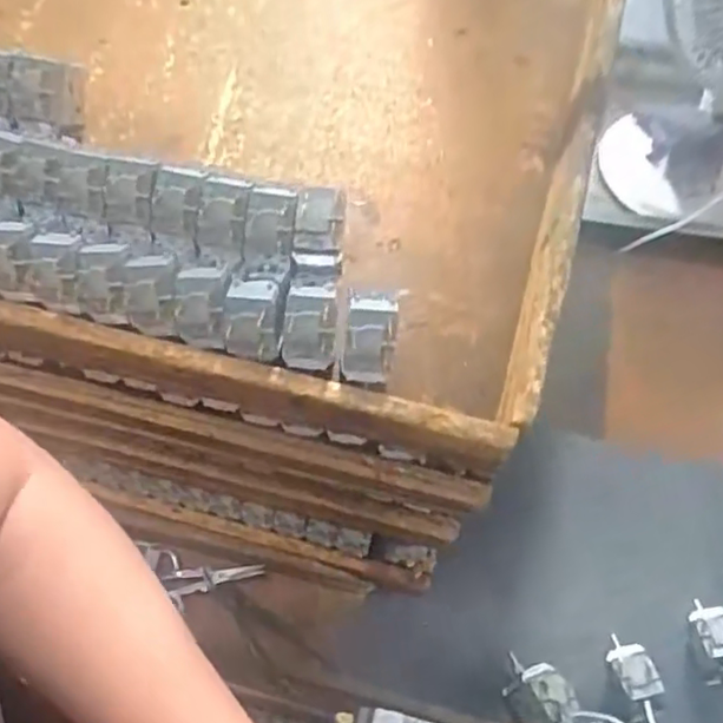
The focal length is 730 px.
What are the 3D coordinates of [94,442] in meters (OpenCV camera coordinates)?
(-0.184, 0.056, 0.476)

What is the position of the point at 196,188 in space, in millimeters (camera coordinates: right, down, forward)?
(-81, -80, 359)

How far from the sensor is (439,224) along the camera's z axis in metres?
0.432

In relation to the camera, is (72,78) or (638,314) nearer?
(72,78)

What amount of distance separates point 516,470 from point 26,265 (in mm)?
393

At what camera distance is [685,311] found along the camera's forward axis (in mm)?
791

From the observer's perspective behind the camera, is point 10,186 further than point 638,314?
No

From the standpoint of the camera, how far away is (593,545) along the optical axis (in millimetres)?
582

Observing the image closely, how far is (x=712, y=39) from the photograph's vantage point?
747mm

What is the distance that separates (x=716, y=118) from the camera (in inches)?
31.75

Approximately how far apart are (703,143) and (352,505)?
0.563m

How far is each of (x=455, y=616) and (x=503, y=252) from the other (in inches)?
10.37

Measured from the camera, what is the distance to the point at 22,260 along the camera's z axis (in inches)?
13.19

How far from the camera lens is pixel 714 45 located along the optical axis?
752 millimetres

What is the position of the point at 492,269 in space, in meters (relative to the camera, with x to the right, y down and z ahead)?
(0.065, -0.044, 0.419)

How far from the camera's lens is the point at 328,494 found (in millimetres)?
458

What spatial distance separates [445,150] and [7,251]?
0.818ft

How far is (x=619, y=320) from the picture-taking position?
2.530ft

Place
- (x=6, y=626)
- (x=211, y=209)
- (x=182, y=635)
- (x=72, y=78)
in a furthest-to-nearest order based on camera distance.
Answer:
(x=72, y=78), (x=211, y=209), (x=182, y=635), (x=6, y=626)

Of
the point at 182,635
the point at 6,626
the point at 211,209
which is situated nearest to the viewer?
the point at 6,626

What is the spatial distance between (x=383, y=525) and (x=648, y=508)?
0.242 meters

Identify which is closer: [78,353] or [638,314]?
[78,353]
